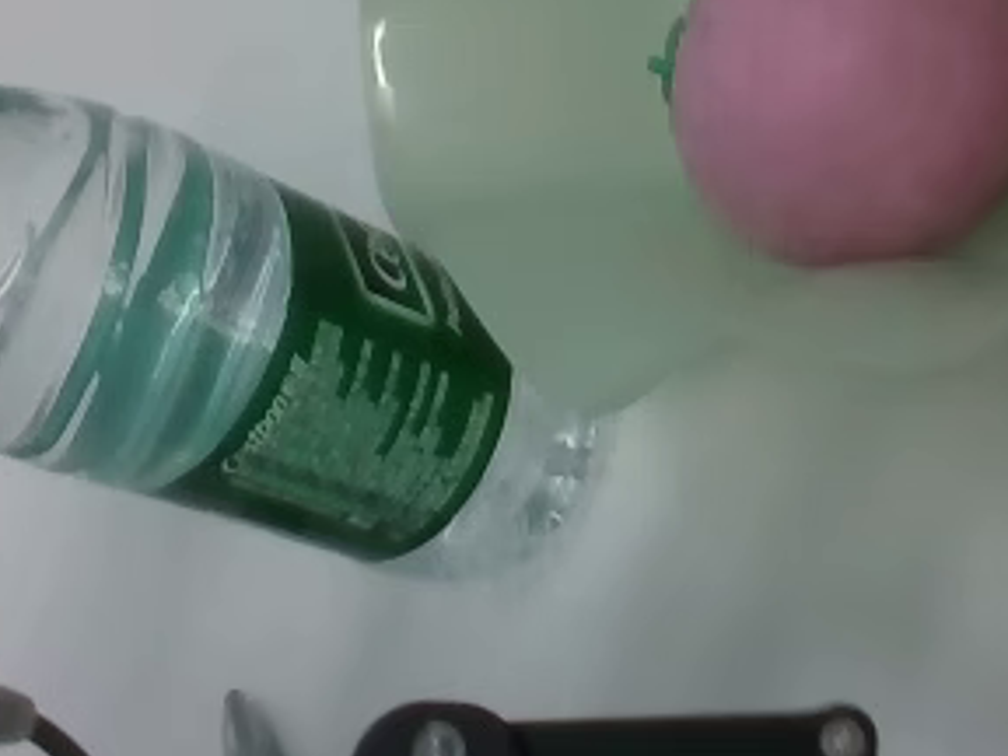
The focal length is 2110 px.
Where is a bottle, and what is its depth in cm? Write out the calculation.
Location: (71, 281)
Edge pixels: (37, 460), (149, 125)
Size in pixels = √((149 - 37)² + (460 - 125)²) = 353 px
True size ≈ 5.7 cm
Distance = focal length × true size / size in pixels = 2110 × 5.7 / 353 = 34.1 cm
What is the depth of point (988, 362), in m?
0.35
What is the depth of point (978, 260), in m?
0.35
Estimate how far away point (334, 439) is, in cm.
36.0
